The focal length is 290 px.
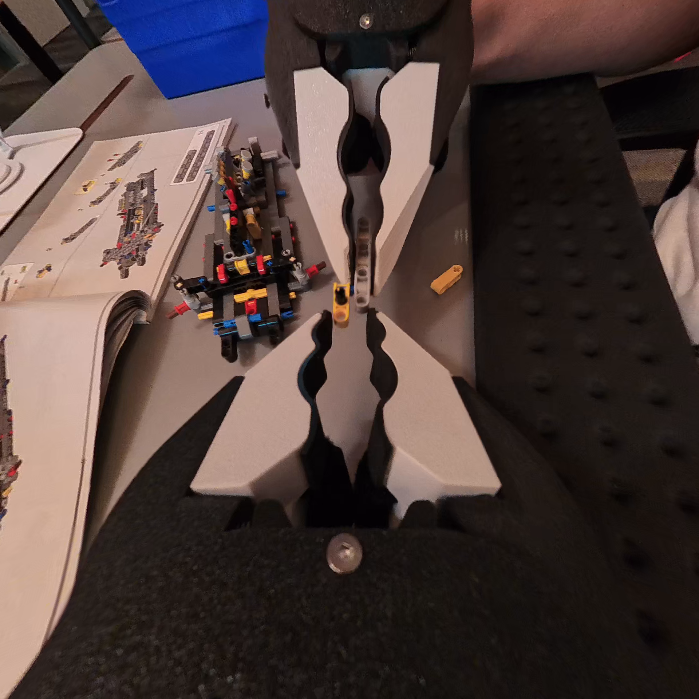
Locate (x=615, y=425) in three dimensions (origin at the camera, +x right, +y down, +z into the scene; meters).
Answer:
(0.119, 0.034, 0.131)

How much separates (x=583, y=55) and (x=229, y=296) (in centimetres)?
34.0

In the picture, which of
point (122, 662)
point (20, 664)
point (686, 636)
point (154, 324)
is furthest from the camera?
point (154, 324)

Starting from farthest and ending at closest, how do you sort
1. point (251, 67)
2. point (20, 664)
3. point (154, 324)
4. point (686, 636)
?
point (251, 67) > point (154, 324) > point (20, 664) > point (686, 636)

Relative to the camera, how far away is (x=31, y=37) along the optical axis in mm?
1500

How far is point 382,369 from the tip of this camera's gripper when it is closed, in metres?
0.055

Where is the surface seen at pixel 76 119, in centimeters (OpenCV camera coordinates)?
(-39.5, -33.2, 42.4)

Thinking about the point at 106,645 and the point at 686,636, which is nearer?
the point at 106,645

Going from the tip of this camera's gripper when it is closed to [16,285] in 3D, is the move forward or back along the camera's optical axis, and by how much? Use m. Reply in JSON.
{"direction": "forward", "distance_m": 0.116}

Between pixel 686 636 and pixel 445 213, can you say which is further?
pixel 445 213

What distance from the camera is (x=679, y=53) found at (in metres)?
0.240

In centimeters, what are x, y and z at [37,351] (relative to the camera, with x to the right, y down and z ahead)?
(-22.2, 0.1, 20.9)

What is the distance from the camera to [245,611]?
0.043 m

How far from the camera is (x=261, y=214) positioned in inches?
9.98

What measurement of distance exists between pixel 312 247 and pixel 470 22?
0.151 meters

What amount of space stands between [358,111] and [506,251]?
0.116m

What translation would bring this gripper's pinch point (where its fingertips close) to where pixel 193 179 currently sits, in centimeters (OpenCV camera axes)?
(-16.2, -16.2, 15.2)

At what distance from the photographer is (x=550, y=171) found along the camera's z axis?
8.00 inches

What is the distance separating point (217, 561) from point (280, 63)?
7.27 inches

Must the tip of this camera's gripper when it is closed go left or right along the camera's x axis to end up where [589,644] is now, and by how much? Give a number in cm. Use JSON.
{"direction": "right", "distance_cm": 3.3}

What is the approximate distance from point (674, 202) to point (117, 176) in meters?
0.526

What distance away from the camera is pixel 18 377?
0.680 feet

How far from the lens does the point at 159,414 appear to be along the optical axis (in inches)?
7.62

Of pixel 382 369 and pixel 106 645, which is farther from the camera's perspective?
pixel 382 369

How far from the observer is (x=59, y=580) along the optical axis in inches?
6.15

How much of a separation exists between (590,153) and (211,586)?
30.4cm

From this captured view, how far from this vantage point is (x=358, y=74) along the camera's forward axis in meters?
0.145
